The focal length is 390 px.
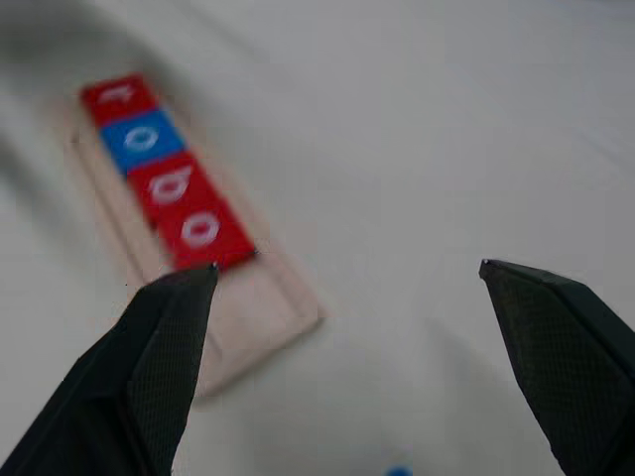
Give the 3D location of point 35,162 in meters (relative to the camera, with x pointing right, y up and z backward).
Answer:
(-0.130, 0.035, -0.181)

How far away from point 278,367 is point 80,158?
136 millimetres

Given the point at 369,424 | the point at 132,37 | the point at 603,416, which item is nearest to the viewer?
the point at 603,416

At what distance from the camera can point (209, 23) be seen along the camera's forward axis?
26.3 cm

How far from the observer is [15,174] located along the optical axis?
17.7 centimetres

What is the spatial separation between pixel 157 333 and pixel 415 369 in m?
0.118

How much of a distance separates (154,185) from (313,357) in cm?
10.5

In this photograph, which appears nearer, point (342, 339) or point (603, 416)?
point (603, 416)

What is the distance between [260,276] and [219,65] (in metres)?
0.146

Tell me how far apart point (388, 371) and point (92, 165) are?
162 millimetres

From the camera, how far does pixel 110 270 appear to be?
0.520 ft

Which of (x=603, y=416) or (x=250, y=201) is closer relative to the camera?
(x=603, y=416)

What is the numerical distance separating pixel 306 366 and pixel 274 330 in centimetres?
1.8

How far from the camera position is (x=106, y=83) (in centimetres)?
21.5

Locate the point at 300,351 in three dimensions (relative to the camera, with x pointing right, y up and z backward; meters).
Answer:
(-0.005, -0.045, -0.153)

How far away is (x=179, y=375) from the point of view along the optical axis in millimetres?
74

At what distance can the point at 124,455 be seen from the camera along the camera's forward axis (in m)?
0.060

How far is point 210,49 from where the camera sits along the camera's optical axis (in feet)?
0.810

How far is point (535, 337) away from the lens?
0.080 m

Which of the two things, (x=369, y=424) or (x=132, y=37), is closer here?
(x=369, y=424)

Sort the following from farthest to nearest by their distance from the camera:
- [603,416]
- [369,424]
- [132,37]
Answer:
[132,37]
[369,424]
[603,416]

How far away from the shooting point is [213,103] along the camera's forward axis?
0.217 m

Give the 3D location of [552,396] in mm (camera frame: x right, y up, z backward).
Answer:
(46, -30, -74)
